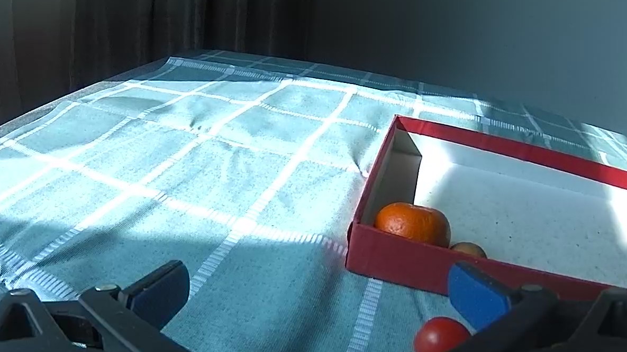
Operator: Depth of the shallow red box from the viewer?
Robot: ~27.7 centimetres
Operator: In this picture, how far from the camera is the orange at (416, 223)?
Robot: ~20.9 centimetres
Operator: Give me a length estimate for the orange at (416, 223).
Robot: ~4.3 centimetres
